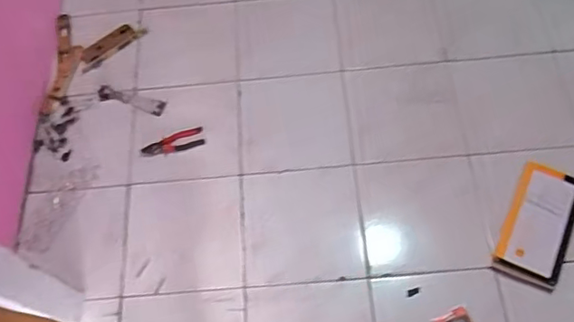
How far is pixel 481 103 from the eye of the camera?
1518 mm

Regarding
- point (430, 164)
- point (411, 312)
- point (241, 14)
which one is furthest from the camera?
point (241, 14)

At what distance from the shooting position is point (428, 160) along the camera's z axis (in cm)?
147.9

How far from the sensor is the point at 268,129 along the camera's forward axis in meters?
1.564

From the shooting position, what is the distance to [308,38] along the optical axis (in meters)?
1.683

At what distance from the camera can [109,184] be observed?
1519 millimetres

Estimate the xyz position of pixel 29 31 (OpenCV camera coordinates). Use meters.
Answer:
(-0.789, -0.398, 1.716)

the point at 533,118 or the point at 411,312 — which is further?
the point at 533,118

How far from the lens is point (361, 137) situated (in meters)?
1.524

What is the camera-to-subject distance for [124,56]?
5.593ft

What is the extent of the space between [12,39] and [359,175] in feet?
3.659

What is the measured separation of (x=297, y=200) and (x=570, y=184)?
2.305 ft

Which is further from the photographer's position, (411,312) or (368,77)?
(368,77)

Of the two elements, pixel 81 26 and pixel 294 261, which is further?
pixel 81 26

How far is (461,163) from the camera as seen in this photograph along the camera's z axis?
1466 mm

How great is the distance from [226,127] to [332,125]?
11.65 inches

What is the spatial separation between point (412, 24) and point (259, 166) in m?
0.643

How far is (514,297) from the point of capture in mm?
1301

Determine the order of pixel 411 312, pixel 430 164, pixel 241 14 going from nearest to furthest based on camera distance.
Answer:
pixel 411 312 < pixel 430 164 < pixel 241 14

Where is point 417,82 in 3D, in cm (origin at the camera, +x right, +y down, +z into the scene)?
(36.4, -21.8, 155.9)

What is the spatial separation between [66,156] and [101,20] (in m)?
0.486

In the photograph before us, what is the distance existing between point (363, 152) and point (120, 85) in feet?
2.423

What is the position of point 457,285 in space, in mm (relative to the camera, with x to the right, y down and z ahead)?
(404, 294, 1326)
